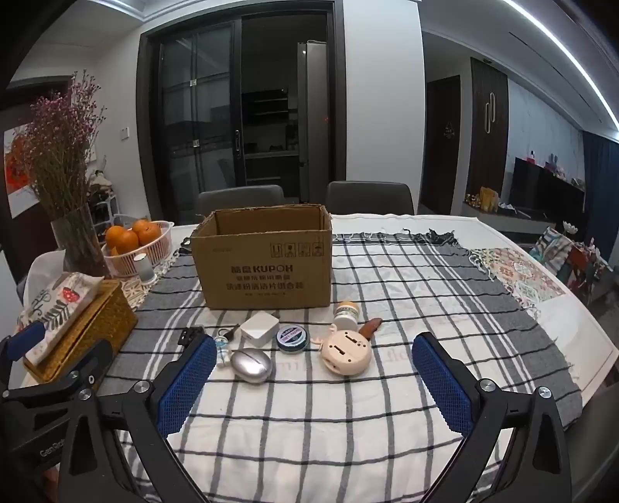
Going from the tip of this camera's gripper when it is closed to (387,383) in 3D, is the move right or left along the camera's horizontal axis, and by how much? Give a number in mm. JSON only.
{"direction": "right", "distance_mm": 100}

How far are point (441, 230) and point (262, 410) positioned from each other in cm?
77.6

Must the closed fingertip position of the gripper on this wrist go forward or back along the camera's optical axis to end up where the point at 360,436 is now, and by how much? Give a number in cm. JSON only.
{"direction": "forward", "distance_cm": 9.4}

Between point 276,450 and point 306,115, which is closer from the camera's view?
point 276,450

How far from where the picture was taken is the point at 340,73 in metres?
1.18

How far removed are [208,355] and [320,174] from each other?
184.1 cm

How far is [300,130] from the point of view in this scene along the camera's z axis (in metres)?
1.60

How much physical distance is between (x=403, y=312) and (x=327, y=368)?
18.2 cm

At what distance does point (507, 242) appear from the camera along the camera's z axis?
678mm

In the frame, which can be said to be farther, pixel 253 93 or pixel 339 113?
pixel 253 93

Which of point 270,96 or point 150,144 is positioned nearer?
point 150,144

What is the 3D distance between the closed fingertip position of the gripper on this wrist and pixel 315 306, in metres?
0.29

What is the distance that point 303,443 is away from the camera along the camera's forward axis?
218 millimetres

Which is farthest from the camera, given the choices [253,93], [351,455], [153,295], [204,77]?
[253,93]

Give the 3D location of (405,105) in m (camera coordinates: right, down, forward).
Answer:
(0.643, -1.128, 1.296)

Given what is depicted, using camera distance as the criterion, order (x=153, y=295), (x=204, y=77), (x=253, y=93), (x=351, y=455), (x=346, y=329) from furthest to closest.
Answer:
1. (x=253, y=93)
2. (x=204, y=77)
3. (x=153, y=295)
4. (x=346, y=329)
5. (x=351, y=455)

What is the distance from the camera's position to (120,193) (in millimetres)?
1428

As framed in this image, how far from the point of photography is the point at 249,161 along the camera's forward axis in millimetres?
3237

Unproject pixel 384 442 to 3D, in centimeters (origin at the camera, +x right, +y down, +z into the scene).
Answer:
(8.2, 20.4, 21.2)

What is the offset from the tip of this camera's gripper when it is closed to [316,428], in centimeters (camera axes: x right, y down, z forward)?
(0.3, 15.5, 10.7)

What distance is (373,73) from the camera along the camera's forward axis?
3.855 ft

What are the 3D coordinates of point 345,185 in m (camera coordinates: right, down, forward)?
(0.128, -0.318, 0.897)

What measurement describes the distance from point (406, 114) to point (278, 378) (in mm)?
1746

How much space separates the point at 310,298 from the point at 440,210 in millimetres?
3340

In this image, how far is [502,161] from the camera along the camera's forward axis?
211.5cm

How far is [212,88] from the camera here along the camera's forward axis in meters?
1.24

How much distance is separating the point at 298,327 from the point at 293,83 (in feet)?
12.14
